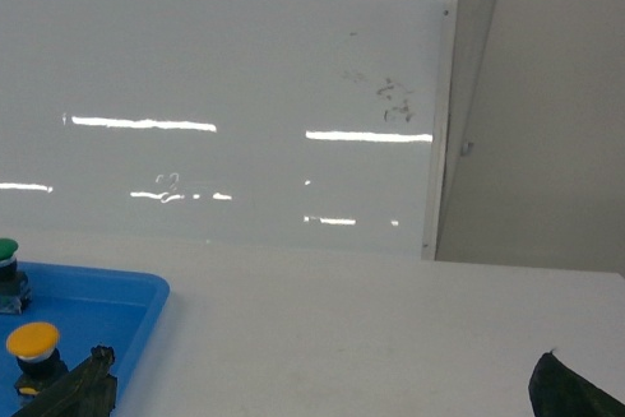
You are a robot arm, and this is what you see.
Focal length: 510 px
(1) To get my fingers lined up with the yellow button located at (32, 342), which way and how far do I move sideways?
Solution: left by 19.8cm
(2) Would the gripper still be short of the yellow button located at (32, 342) after advancing 15cm in the direction it points? Return a boolean.
Solution: true
